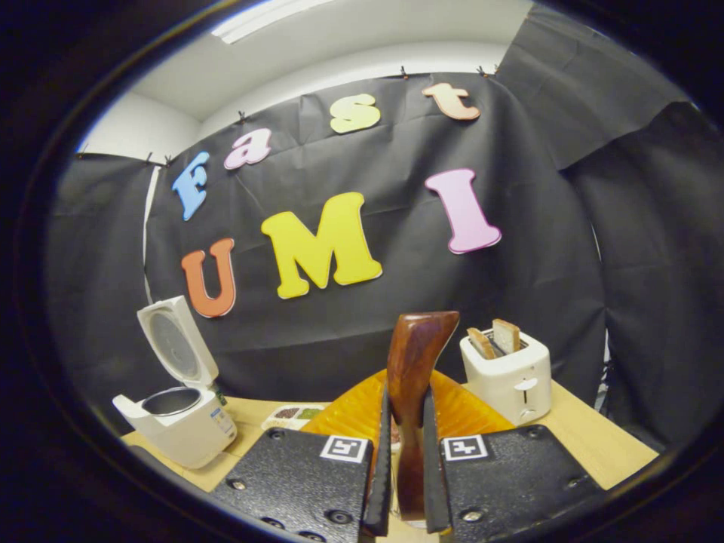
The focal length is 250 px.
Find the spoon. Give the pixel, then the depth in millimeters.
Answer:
[414, 369], 97 millimeters

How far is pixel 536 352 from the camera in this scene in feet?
0.917

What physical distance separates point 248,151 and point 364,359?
1.024m

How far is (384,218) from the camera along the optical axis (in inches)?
28.88

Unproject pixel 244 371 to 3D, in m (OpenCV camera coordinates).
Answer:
(-0.466, 0.419, 0.768)

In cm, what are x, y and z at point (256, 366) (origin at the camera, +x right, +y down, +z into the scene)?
(-40.7, 38.8, 76.5)

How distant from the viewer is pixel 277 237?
0.782 meters

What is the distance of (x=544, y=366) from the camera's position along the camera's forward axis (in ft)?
0.850

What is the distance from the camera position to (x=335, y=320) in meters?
0.735

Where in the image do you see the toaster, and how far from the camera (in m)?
(508, 377), 0.269 m

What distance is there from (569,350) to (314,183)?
113.8 cm

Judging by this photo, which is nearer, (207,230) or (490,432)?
(490,432)

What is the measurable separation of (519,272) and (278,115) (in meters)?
1.237

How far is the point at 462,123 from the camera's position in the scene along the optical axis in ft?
2.327

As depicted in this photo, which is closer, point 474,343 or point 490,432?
point 490,432

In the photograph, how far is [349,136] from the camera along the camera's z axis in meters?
0.771

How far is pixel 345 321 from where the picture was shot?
0.730m

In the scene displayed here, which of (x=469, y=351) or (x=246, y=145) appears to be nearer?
(x=469, y=351)

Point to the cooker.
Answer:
[176,421]

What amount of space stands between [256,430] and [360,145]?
1059mm
